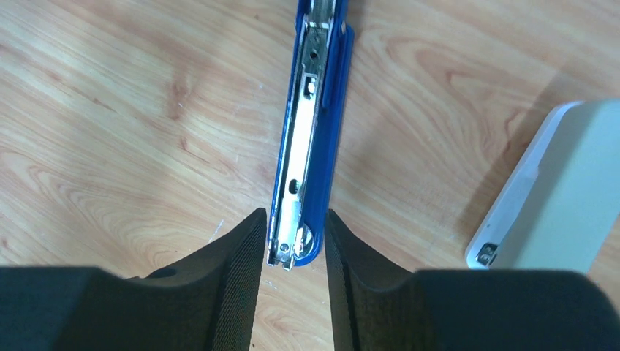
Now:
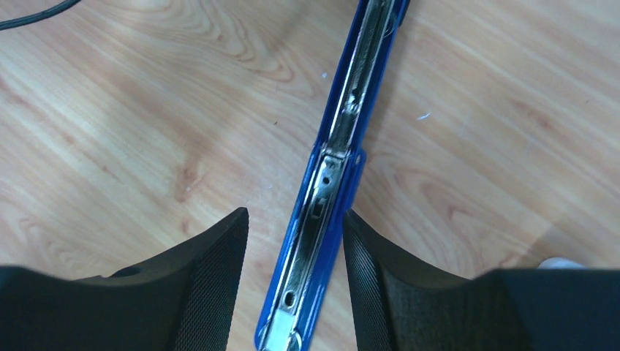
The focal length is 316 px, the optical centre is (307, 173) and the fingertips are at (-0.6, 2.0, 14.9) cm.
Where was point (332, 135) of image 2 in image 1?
[314, 7]
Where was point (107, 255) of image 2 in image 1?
[116, 188]
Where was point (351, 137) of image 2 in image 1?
[333, 5]
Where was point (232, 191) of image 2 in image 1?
[223, 98]
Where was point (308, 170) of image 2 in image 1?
[294, 48]
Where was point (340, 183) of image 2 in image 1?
[328, 55]
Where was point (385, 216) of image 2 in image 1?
[381, 94]
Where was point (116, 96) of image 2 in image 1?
[92, 22]
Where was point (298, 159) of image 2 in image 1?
[286, 52]
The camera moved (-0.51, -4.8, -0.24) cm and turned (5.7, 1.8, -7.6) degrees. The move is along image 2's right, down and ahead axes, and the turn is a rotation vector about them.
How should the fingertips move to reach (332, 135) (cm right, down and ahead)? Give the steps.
In image 1: (314, 7)
Lens distortion: small
With the camera's turn undone = (314, 7) rotated by (-5.7, -1.8, 7.6) degrees = (323, 47)
Shift in y = 47 - 135 = -88 px
Pixels from centre = 47 - 173 = -126 px
Depth = (focal length * move down - pixels from centre * move ahead) / shift = (316 * (-4.8) - (-126) * (-0.24)) / (-88) = (-1516.8 - 30.24) / (-88) = -1547.04 / (-88) = 17.6 cm
Right of the camera = (x - centre x) * depth / focal length = (332 - 307) * 17.6 / 316 = 1.4 cm
Down from the camera = (y - centre y) * depth / focal length = (135 - 173) * 17.6 / 316 = -2.1 cm
Offset = (right, down, depth) - fingertips = (1.4, -2.1, 17.6) - (-0.6, 2.0, 14.9) = (2.0, -4.1, 2.7) cm
Between the fingers? no
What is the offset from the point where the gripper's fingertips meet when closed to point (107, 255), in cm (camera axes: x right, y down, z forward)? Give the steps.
In image 1: (116, 188)
Lens distortion: small
With the camera's turn undone = (116, 188) rotated by (-5.7, -1.8, 7.6) degrees = (99, 193)
Shift in y = 193 - 255 = -62 px
Pixels from centre = 193 - 173 = 20 px
Depth = (focal length * move down - pixels from centre * move ahead) / shift = (316 * (-4.8) - 20 * (-0.24)) / (-62) = (-1516.8 - (-4.8)) / (-62) = -1512 / (-62) = 24.4 cm
Right of the camera ~ -15.6 cm
Down from the camera ~ 6.4 cm
Offset = (right, down, depth) - fingertips = (-15.6, 6.4, 24.4) - (-0.6, 2.0, 14.9) = (-15.0, 4.4, 9.5) cm
Between the fingers? no
